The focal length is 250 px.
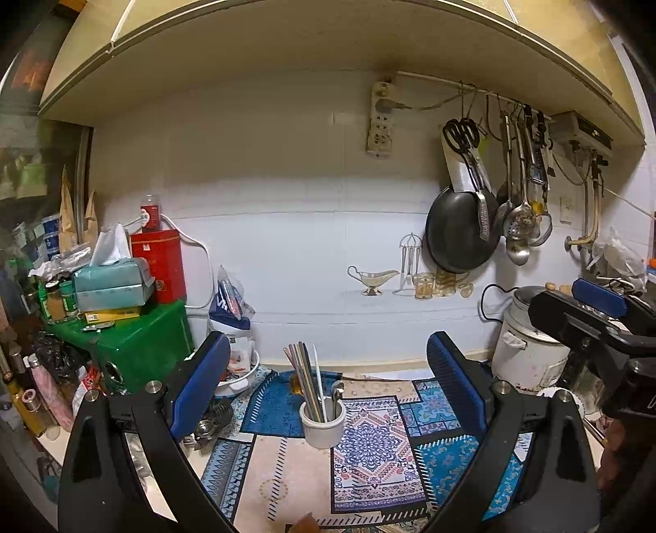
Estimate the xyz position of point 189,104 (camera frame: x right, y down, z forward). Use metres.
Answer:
(-0.394, -0.452, 0.526)

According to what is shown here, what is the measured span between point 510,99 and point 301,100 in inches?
23.33

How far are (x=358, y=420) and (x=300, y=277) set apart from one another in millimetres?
389

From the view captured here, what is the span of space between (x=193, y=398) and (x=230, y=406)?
0.560 metres

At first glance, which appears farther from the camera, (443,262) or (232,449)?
(443,262)

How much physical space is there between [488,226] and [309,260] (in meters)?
0.451

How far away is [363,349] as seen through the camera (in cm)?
69.2

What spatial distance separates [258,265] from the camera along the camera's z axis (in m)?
0.635

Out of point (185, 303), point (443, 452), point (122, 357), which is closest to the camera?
point (122, 357)

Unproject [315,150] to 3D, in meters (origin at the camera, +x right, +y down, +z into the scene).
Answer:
(-0.032, -0.276, 0.568)

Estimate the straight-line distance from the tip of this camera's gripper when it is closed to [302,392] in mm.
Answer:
418

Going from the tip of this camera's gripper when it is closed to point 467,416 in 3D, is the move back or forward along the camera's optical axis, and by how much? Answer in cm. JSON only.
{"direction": "back", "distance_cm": 6.4}

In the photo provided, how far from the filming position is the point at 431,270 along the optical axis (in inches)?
25.15

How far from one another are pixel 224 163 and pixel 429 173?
1.722ft

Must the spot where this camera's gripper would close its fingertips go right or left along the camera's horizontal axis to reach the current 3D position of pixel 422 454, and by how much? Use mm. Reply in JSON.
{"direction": "right", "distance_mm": 199}

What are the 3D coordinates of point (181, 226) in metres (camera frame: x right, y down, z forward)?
(-0.406, -0.105, 0.609)

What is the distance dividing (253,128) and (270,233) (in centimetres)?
27.7

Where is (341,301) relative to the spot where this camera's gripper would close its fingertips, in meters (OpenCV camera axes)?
(0.034, 0.064, 0.528)

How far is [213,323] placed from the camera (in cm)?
53.5

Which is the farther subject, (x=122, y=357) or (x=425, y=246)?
(x=425, y=246)

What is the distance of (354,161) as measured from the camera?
57.5cm

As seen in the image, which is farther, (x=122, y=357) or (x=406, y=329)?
(x=406, y=329)

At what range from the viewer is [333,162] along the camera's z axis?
1.889ft

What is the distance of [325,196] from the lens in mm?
596

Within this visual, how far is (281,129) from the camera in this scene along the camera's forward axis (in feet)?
1.818

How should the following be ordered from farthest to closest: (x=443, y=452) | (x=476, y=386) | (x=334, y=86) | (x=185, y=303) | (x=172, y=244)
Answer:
(x=185, y=303) > (x=172, y=244) > (x=334, y=86) > (x=443, y=452) > (x=476, y=386)

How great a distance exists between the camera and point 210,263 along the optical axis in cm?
63.2
